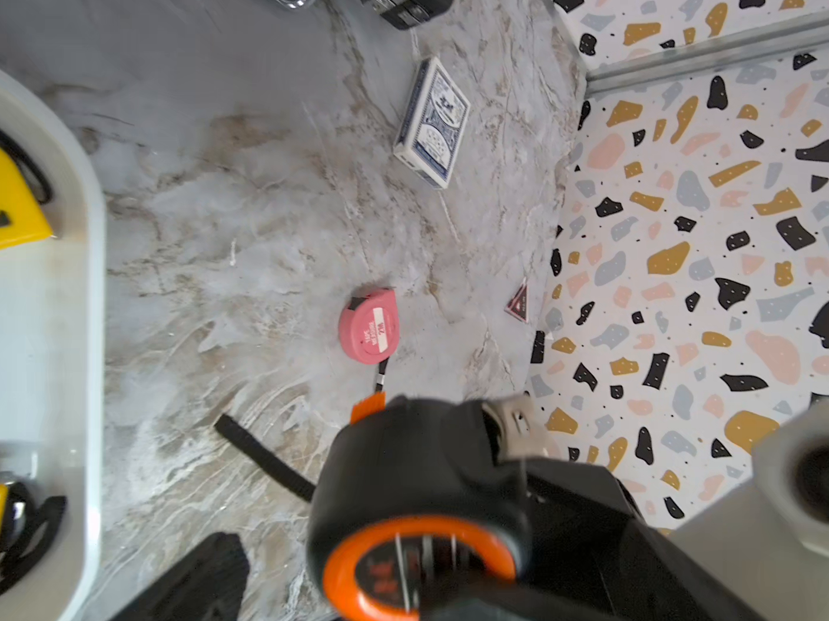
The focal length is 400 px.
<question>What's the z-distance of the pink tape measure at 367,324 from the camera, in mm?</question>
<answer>351 millimeters</answer>
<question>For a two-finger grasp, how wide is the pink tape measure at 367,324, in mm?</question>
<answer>58 millimeters</answer>
